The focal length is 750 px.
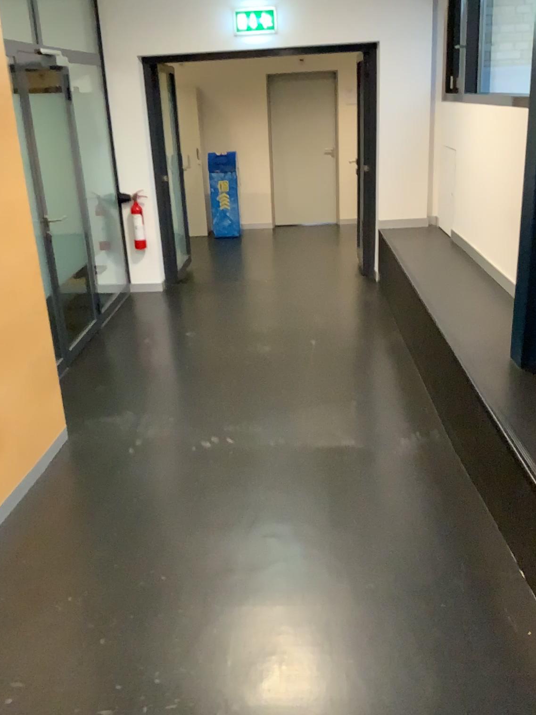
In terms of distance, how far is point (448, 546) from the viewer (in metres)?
2.83

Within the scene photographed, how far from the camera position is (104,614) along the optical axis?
2.48m

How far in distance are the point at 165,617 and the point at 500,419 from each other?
1443mm

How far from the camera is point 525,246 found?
333cm

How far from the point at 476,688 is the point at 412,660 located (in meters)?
0.20

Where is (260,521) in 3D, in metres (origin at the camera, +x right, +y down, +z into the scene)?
(-0.03, 0.68, 3.08)

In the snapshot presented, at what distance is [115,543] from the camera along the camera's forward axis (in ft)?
9.69

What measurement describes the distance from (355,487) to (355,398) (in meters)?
1.15

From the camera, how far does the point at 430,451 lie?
3736mm

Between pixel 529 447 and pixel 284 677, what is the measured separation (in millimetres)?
1187

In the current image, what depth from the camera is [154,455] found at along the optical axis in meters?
3.80

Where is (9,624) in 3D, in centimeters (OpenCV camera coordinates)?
(-85, 88, 244)

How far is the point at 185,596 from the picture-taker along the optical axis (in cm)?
257

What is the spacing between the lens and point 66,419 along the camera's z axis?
4.31 m

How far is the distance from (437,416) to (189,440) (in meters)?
1.36

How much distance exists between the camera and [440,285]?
4873mm

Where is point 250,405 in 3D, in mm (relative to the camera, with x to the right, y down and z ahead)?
(-107, 284, 4435)
